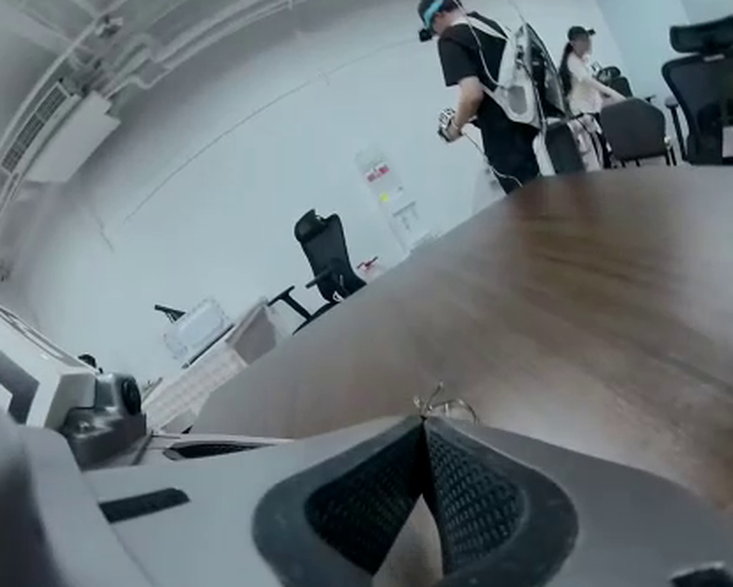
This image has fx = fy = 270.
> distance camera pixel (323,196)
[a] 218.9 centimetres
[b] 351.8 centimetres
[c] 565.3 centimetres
a
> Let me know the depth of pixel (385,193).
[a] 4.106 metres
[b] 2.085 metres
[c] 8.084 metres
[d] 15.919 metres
b
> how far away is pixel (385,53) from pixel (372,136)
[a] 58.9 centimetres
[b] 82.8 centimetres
b
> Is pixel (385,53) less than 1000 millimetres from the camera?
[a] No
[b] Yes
a
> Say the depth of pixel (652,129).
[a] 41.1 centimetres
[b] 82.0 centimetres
b
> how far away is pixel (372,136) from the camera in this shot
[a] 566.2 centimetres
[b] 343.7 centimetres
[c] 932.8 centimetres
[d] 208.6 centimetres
d
